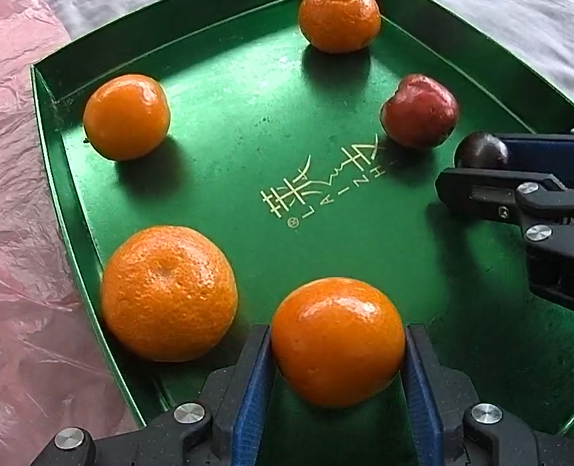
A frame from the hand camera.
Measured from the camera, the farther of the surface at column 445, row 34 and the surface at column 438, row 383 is the surface at column 445, row 34.
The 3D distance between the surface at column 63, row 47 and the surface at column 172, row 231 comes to 158 millimeters.
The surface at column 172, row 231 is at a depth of 128 millimeters.
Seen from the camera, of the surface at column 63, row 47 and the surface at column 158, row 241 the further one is the surface at column 63, row 47.
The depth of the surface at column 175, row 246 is 123 millimeters.
